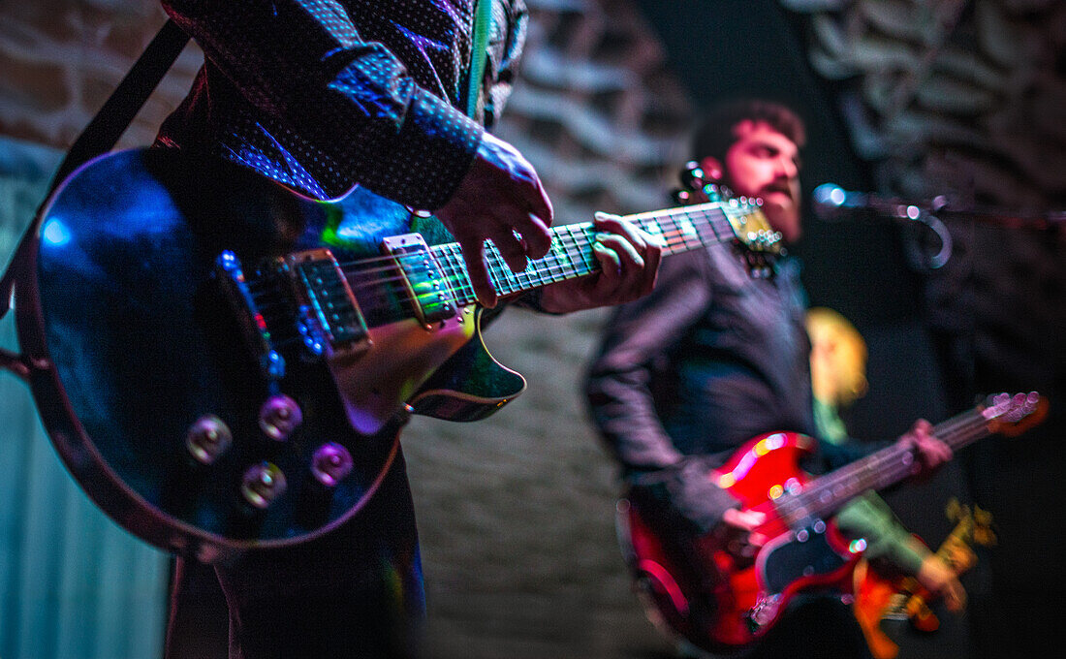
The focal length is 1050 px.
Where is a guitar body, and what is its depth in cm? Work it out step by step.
Location: (228, 351)
Endpoints: (19, 283), (484, 415)
Apparent size = sqrt((484 - 19)^2 + (415 - 283)^2) = 483 px
Actual size ≈ 42.0 cm
Depth = focal length * actual size / apparent size = 1050 * 42.0 / 483 = 91.3 cm
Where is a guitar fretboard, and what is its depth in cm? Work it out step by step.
Location: (581, 250)
Endpoints: (447, 277), (743, 211)
Apparent size = sqrt((743 - 447)^2 + (277 - 211)^2) = 303 px
Actual size ≈ 35.2 cm
Depth = focal length * actual size / apparent size = 1050 * 35.2 / 303 = 122.0 cm
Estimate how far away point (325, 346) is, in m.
0.977
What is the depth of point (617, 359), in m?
1.768
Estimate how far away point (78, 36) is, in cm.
149.6
